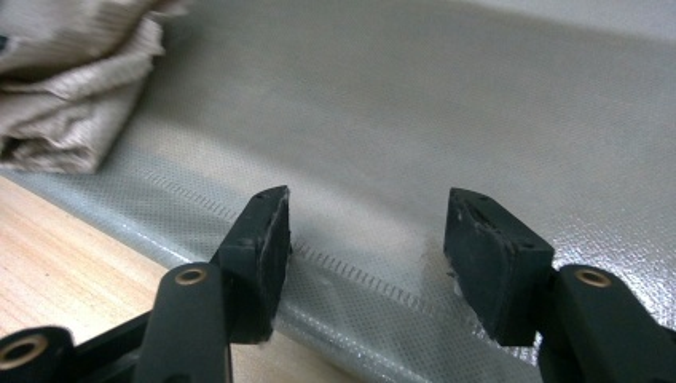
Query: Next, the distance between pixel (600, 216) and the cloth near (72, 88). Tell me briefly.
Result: Straight-line distance, pixel (600, 216) to the cloth near (72, 88): 17.3 cm.
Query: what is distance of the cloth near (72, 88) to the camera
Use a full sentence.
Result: The z-distance from the camera to the cloth near (72, 88) is 11.9 cm.
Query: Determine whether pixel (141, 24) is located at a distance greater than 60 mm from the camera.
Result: yes
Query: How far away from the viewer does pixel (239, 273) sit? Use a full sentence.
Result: The distance from the camera to pixel (239, 273) is 6.7 cm.
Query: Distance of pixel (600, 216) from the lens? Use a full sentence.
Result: The distance between the lens and pixel (600, 216) is 9.8 cm.
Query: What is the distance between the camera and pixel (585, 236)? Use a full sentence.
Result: Looking through the camera, pixel (585, 236) is about 9.6 cm away.
